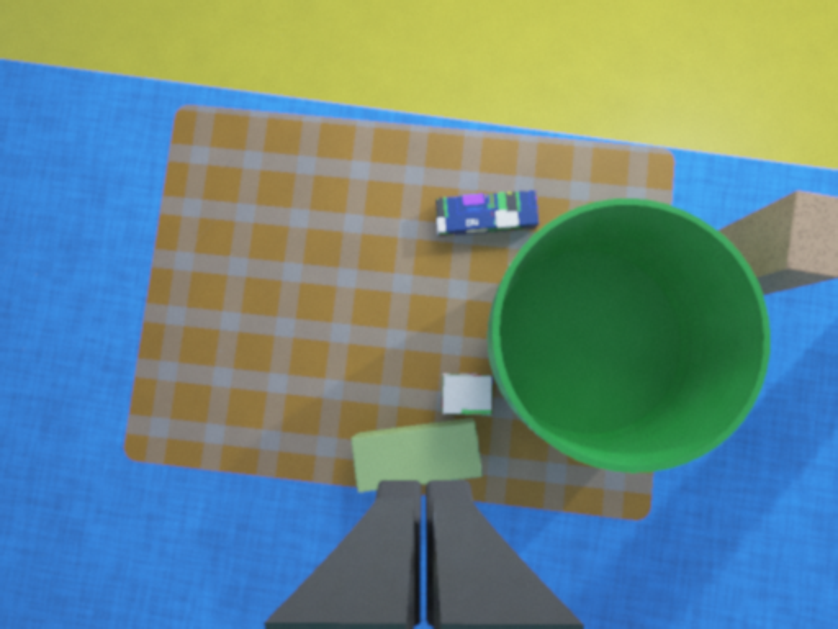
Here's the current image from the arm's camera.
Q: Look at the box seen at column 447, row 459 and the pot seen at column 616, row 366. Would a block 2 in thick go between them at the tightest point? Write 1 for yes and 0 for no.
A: 0
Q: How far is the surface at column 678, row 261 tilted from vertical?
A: 4°.
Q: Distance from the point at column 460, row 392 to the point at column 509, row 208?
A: 6 in.
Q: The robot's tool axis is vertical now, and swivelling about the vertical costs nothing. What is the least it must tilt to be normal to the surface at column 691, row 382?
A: 83°.
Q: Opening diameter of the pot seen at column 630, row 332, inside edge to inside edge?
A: 6 in.
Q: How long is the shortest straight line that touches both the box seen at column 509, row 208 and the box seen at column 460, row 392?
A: 4 in.
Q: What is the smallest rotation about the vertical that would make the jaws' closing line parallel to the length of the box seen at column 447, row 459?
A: 8°.
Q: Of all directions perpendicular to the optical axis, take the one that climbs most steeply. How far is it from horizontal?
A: 6°.
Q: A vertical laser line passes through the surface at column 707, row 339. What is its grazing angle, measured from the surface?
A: 6°.
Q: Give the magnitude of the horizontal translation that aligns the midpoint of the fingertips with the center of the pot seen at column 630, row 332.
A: 5 in.
